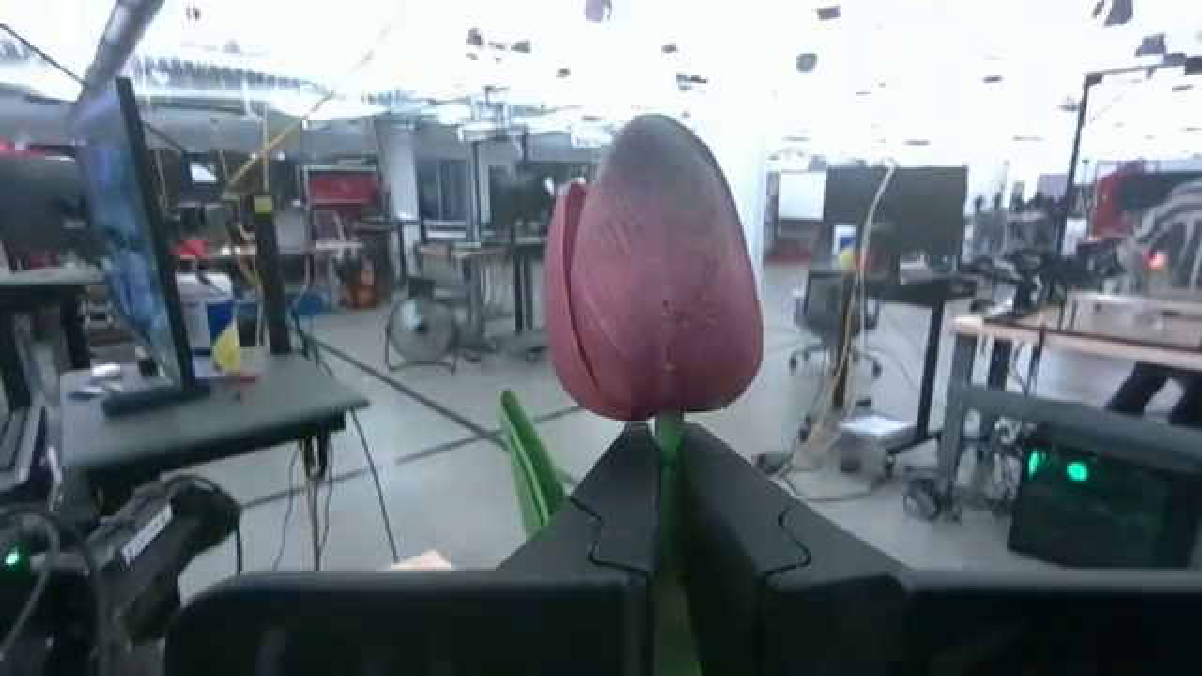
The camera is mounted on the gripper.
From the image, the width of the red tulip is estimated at 3.3 cm.
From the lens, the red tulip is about 9.1 cm away.
